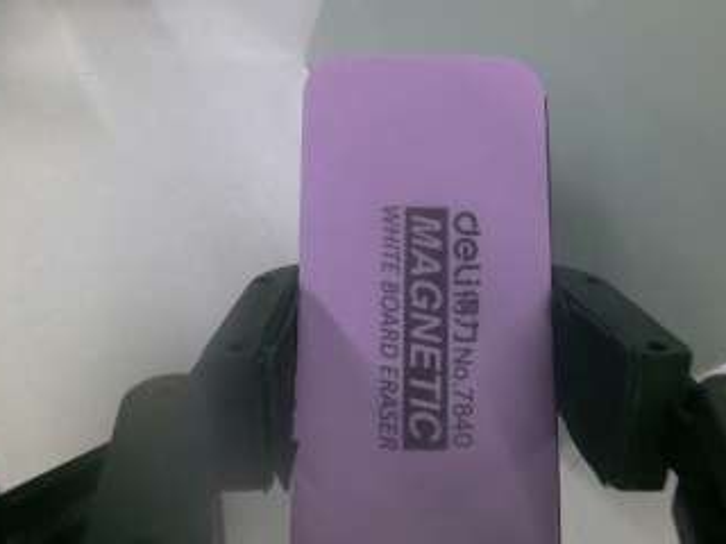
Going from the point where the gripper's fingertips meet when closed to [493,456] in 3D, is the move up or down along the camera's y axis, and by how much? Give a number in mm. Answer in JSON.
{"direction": "down", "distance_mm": 25}

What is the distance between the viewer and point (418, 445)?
8.3 centimetres

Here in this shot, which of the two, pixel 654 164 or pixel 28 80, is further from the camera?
pixel 28 80

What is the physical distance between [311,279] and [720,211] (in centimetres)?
9.4

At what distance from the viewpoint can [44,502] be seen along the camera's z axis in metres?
0.061

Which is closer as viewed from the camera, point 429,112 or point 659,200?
point 429,112

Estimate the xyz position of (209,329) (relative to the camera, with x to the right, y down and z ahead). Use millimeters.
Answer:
(-57, 22, 185)

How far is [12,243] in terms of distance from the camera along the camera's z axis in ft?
0.663

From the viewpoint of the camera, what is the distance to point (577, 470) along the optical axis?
16.3cm

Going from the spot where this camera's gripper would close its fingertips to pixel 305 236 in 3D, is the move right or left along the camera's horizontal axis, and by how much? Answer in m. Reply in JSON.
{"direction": "left", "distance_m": 0.023}

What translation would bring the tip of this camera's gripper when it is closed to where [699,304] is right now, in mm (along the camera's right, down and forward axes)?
(70, 2, 5)

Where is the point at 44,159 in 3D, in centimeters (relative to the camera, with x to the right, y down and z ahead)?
(-14.2, -5.0, 22.4)

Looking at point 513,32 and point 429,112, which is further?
point 513,32

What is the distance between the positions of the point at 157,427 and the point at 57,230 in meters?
0.179

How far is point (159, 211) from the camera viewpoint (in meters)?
0.210

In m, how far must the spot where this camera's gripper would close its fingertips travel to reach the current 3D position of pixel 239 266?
0.106

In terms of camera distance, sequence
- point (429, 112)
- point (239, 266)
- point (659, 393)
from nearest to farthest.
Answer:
point (659, 393)
point (429, 112)
point (239, 266)

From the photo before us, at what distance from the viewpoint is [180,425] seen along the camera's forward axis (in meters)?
0.062

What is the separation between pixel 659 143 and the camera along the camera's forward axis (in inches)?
4.64

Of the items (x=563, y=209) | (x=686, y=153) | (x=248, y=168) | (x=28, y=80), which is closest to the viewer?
(x=686, y=153)

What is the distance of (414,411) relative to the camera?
8.4cm

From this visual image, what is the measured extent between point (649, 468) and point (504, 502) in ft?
0.078

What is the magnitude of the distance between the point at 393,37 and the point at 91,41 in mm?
172

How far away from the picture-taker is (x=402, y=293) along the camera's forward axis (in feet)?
0.283

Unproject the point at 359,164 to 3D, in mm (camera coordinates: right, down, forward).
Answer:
(-1, -19, 89)

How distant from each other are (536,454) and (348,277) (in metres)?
0.044
